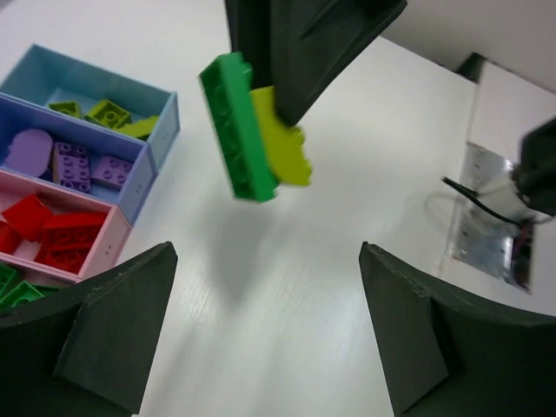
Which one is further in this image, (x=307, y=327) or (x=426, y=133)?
(x=426, y=133)

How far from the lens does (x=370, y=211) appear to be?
46.4 centimetres

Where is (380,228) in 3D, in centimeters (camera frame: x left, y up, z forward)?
(-13.4, -2.6, 45.9)

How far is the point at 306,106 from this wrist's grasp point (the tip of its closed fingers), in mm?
66

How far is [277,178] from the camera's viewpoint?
15.6 cm

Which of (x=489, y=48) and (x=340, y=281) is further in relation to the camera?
(x=489, y=48)

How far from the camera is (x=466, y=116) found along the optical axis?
0.566m

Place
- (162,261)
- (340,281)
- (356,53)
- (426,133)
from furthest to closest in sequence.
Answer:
(426,133)
(340,281)
(356,53)
(162,261)

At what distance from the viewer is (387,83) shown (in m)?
0.558

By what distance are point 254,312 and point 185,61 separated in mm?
367

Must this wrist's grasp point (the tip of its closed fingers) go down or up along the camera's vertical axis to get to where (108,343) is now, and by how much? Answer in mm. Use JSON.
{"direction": "down", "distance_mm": 19}

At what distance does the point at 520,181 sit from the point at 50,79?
581 millimetres

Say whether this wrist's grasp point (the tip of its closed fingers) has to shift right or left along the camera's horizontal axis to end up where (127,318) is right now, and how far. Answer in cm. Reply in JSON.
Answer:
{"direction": "left", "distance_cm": 4.1}

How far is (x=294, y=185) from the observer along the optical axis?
0.159m

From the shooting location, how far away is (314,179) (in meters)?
0.466

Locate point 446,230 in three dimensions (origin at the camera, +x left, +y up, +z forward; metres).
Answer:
(-0.234, -0.031, 0.478)

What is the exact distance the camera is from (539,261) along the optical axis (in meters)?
0.484

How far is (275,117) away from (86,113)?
0.379 m

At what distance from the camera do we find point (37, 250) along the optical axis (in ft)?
1.165

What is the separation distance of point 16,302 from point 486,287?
53.4 cm

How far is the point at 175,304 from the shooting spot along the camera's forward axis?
1.226 feet

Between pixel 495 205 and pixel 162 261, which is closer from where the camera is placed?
pixel 162 261

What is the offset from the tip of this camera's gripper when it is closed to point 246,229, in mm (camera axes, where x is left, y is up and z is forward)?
(36, -7, 271)

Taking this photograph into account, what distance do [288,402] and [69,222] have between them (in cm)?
29.0

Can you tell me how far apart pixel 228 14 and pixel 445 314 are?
0.567 feet

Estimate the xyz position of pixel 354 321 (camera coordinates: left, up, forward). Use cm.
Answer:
(-8.8, -13.5, 40.6)

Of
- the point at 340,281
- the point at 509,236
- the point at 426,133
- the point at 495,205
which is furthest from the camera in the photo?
the point at 426,133
